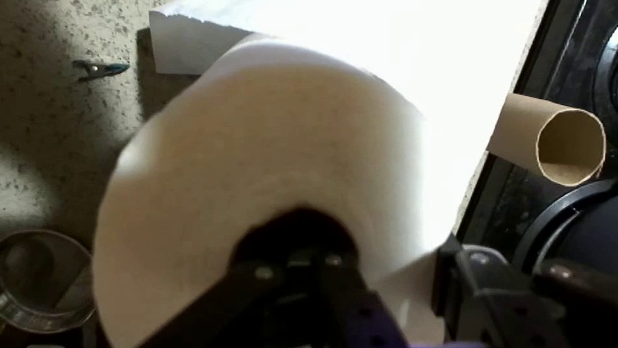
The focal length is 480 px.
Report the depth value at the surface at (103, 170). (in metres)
0.525 m.
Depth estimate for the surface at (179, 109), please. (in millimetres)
It's about 123 mm away.
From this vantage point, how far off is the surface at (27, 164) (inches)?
Somewhere near 20.2 in.
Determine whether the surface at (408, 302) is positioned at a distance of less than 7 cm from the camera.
No
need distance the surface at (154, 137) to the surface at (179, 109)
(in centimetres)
roughly 1.0 cm
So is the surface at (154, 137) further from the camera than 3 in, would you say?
Yes
